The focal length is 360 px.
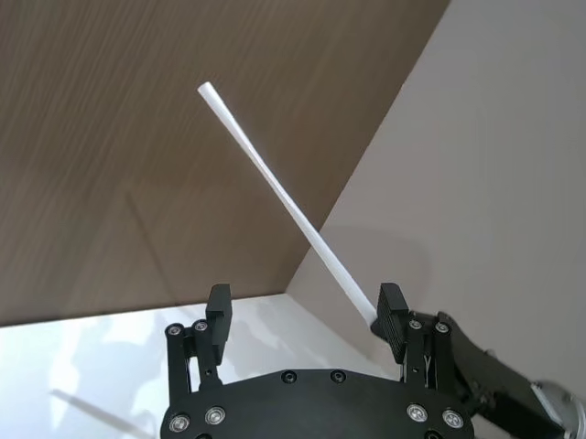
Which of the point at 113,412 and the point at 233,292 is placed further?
the point at 233,292

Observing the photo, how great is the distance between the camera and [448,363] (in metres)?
0.140

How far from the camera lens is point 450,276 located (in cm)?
64.2

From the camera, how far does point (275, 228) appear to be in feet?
2.229

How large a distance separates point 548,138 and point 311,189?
394mm

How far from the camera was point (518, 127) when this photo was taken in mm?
573

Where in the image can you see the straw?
[283, 197]

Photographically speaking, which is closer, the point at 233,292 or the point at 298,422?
the point at 298,422

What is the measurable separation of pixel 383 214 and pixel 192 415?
646mm

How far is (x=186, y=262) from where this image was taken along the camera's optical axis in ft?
1.754

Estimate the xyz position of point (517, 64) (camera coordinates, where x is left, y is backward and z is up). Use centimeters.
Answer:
(-36.1, -57.1, 25.2)

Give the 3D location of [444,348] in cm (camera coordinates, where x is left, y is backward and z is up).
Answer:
(-6.1, -14.4, -5.1)

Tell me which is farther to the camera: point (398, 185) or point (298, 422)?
point (398, 185)

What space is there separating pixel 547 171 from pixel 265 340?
1.700 ft

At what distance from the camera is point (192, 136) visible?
43.1cm

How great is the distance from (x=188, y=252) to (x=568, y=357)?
594 mm

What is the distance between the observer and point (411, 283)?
2.257ft

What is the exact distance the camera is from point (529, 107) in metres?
0.563
